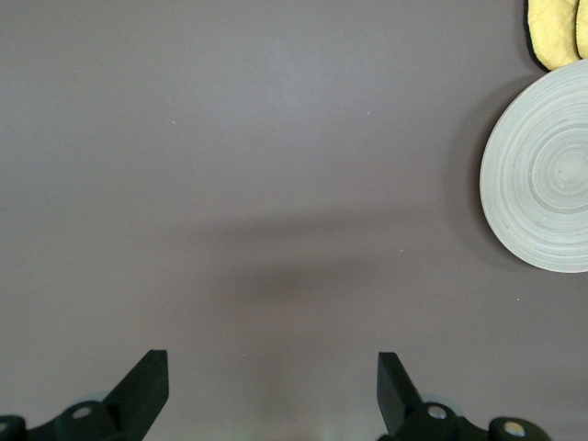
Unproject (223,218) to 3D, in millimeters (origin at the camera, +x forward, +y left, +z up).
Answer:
(541, 111, 10)

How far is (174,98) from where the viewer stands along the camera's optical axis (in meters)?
0.503

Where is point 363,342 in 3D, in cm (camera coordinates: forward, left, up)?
(58.8, -11.0, -19.5)

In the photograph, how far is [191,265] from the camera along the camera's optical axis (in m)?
0.559

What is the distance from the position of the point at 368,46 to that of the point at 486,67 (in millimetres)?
168

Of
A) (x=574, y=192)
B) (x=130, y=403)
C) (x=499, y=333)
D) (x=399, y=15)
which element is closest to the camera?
(x=130, y=403)

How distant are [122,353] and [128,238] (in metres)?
0.203

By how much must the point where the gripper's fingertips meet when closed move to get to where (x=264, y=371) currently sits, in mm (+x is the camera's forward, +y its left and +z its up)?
(438, 45, -187)

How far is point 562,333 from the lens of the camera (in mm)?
582

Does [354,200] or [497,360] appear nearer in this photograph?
[354,200]

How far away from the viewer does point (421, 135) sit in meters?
0.513

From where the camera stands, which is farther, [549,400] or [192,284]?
[549,400]

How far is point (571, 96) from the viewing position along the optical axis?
1.568ft

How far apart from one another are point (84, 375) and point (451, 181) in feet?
2.240

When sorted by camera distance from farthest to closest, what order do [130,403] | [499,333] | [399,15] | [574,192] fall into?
1. [499,333]
2. [574,192]
3. [399,15]
4. [130,403]

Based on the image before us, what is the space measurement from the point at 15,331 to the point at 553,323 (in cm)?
89.0

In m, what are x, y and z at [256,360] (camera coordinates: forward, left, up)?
(0.597, 0.067, -0.229)

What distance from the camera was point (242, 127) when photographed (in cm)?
51.0

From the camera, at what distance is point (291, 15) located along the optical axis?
1.569ft

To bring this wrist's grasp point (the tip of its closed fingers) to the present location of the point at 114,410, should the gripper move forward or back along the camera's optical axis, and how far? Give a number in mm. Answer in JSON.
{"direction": "back", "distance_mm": 52}

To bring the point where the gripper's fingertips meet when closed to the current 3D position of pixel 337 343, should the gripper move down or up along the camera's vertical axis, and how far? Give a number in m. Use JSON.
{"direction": "down", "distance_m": 0.134}

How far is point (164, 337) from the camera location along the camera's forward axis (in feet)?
1.931

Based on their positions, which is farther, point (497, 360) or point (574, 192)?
point (497, 360)

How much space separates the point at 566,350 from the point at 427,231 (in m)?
0.322

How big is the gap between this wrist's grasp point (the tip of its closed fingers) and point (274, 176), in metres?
0.386

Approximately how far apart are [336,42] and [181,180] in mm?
295

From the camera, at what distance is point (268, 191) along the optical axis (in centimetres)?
53.1
